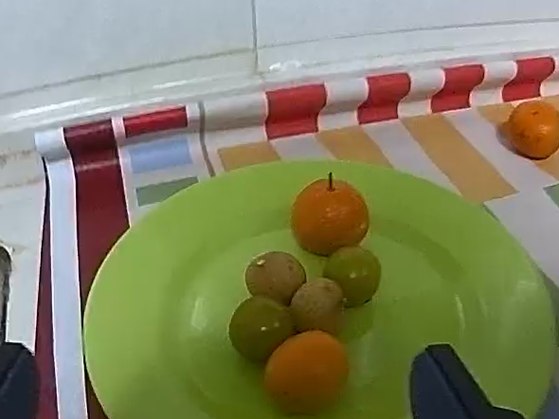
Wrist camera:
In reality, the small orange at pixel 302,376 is 33mm wide.
